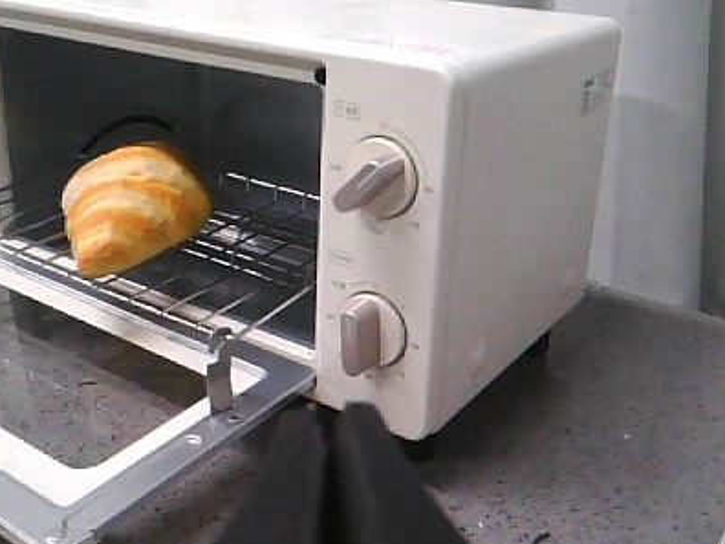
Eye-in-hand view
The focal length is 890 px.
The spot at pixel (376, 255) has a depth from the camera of 41 cm.
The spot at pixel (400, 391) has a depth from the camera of 42 cm.
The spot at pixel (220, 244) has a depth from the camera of 64 cm.
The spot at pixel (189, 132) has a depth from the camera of 68 cm.
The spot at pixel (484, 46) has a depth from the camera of 40 cm.
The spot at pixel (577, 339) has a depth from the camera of 59 cm.
